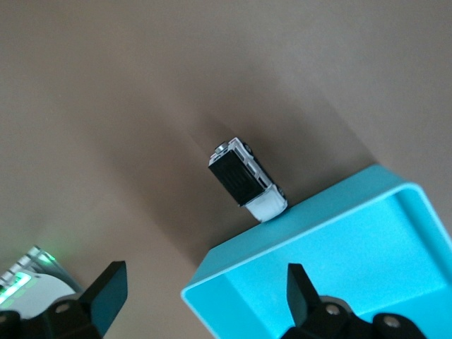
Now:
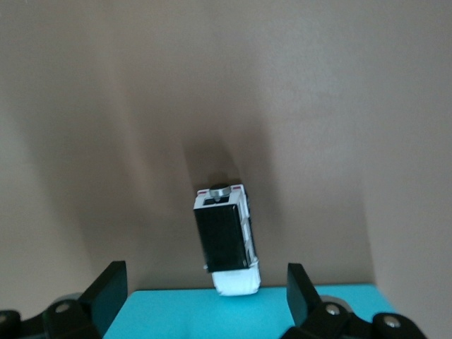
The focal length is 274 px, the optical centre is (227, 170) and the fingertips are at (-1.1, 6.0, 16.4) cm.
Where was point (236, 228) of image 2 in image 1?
[241, 166]
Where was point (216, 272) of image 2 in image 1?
[246, 204]
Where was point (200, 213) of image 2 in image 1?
[213, 167]
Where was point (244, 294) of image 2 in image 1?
[278, 214]
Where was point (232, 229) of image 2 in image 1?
[239, 168]
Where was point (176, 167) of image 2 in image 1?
[191, 149]
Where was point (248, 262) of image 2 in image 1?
[263, 186]
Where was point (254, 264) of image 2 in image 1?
[271, 187]
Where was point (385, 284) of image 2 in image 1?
[386, 159]
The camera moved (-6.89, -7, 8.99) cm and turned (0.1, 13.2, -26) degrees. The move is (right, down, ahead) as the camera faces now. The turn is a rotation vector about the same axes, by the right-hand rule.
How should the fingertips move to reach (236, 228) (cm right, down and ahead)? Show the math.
Same point in image 1: (241, 166)
Lens distortion: small
With the camera's turn undone = (241, 166) rotated by (-0.1, -13.2, 26) degrees = (180, 159)
Shift in y = 159 - 228 = -69 px
Pixels from centre = 159 - 170 = -11 px
Depth = (focal length * move down - pixels from centre * move ahead) / shift = (274 * (-7) - (-11) * 8.99) / (-69) = (-1918 - (-98.89)) / (-69) = -1819.11 / (-69) = 26.4 cm
Right of the camera = (x - centre x) * depth / focal length = (236 - 227) * 26.4 / 274 = 0.9 cm
Down from the camera = (y - centre y) * depth / focal length = (228 - 170) * 26.4 / 274 = 5.6 cm
From the fingertips = (right, down, depth) - fingertips = (0.9, 5.6, 26.4) - (-1.1, 6.0, 16.4) = (2.0, -0.4, 10.0) cm
Between the fingers? no
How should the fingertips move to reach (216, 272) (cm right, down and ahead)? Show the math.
Same point in image 1: (246, 204)
Lens distortion: small
With the camera's turn undone = (246, 204) rotated by (-0.1, -13.2, 26) degrees = (167, 196)
Shift in y = 196 - 272 = -76 px
Pixels from centre = 196 - 170 = 26 px
Depth = (focal length * move down - pixels from centre * move ahead) / shift = (274 * (-7) - 26 * 8.99) / (-76) = (-1918 - 233.74) / (-76) = -2151.74 / (-76) = 28.3 cm
Right of the camera = (x - centre x) * depth / focal length = (216 - 227) * 28.3 / 274 = -1.1 cm
Down from the camera = (y - centre y) * depth / focal length = (272 - 170) * 28.3 / 274 = 10.5 cm
From the fingertips = (right, down, depth) - fingertips = (-1.1, 10.5, 28.3) - (-1.1, 6.0, 16.4) = (0.0, 4.5, 11.9) cm
Between the fingers? no
